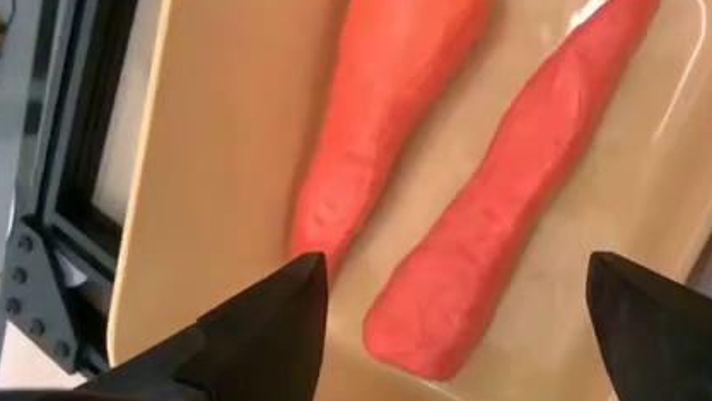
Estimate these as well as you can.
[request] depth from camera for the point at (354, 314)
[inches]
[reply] 8.8 in.
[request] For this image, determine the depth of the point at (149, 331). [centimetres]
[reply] 18.5 cm.
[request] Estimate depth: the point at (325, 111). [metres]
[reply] 0.203 m.
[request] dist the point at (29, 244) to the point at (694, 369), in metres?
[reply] 0.308 m.
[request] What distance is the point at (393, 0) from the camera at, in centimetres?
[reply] 15.9 cm.
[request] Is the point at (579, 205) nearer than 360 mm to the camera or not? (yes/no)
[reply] Yes.
